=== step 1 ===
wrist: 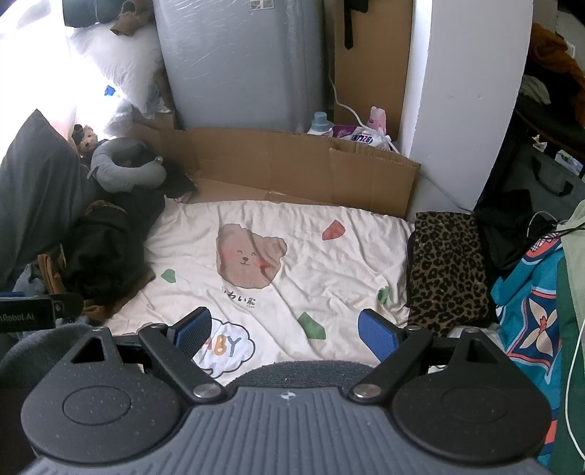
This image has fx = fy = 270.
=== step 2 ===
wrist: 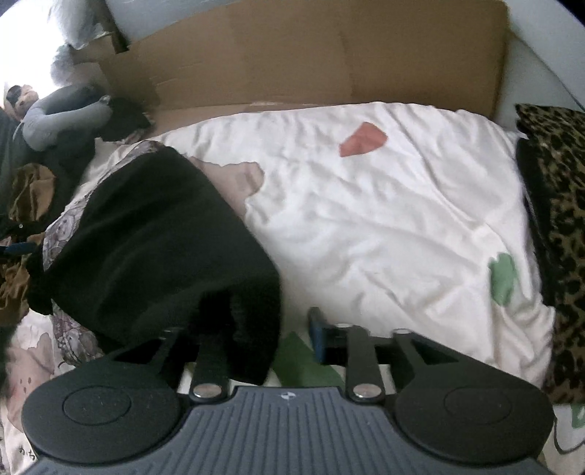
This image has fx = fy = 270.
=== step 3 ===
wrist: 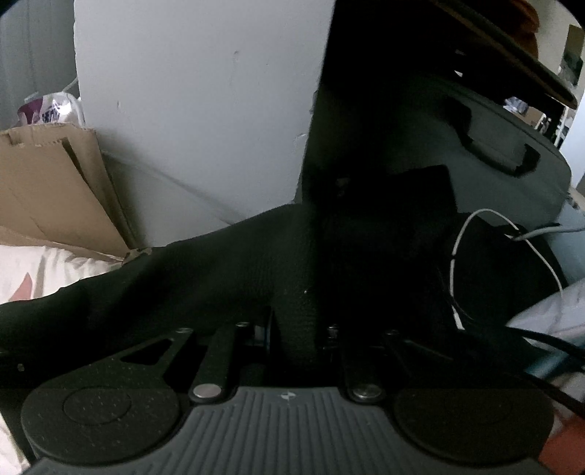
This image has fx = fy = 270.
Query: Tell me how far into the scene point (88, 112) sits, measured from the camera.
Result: 7.1 inches.
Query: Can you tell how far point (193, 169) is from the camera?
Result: 9.2 inches.
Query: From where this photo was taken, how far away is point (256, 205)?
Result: 10.3 inches.
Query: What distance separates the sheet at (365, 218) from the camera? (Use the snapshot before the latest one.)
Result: 10.3 inches.
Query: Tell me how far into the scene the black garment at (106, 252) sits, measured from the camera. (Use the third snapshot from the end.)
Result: 23.5 inches.
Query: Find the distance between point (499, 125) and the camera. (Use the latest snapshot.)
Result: 12.0 inches.
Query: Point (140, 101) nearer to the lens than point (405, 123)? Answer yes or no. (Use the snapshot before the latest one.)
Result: No.
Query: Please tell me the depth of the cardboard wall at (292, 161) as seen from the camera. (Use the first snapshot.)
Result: 30.0 inches.
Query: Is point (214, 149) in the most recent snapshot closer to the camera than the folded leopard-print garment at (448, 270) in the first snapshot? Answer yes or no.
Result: Yes.
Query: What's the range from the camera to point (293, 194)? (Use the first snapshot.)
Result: 33.7 inches.
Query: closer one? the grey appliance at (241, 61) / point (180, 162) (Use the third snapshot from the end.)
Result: The grey appliance at (241, 61).
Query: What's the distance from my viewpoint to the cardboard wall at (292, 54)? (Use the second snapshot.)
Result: 14.1 inches.
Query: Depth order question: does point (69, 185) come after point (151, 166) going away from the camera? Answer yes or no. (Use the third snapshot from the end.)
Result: No.
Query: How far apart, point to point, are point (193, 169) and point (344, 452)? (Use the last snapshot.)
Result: 9.6 inches.
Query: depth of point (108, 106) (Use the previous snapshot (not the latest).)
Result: 20.2 inches.
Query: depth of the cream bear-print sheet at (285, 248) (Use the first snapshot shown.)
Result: 28.4 inches.
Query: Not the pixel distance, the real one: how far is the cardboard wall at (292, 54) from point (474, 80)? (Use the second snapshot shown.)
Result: 11.0 inches.
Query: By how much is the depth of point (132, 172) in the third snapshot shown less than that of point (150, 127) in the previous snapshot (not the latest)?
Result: 12.4 inches.
